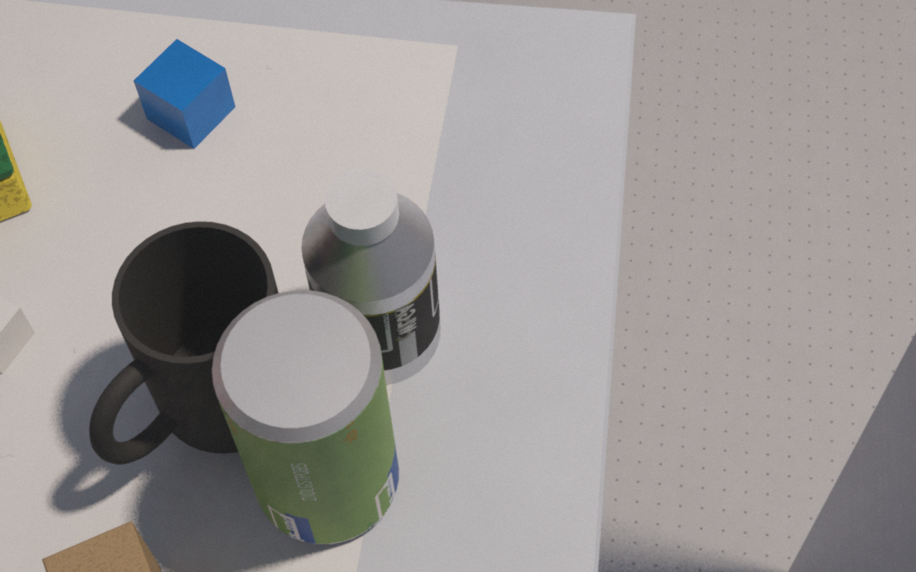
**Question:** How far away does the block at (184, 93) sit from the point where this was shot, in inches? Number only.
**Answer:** 29.1

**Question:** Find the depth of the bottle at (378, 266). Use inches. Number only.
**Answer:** 24.2

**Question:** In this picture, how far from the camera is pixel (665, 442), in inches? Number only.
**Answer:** 65.6

